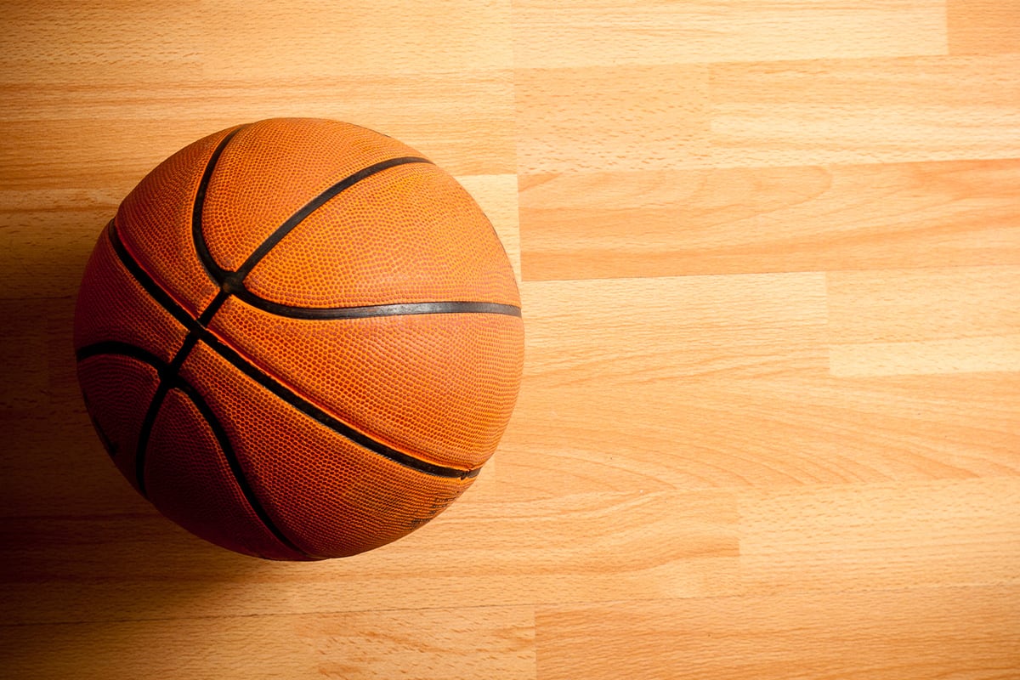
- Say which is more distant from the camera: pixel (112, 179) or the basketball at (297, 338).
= pixel (112, 179)
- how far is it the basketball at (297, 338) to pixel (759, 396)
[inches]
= 15.5
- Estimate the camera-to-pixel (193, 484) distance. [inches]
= 23.9
